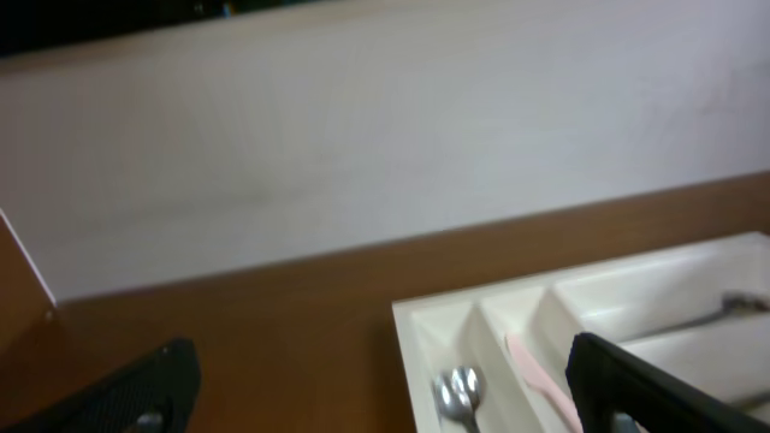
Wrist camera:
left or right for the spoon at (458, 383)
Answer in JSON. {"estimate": "right"}
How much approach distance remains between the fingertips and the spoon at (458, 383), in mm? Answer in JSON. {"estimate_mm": 189}
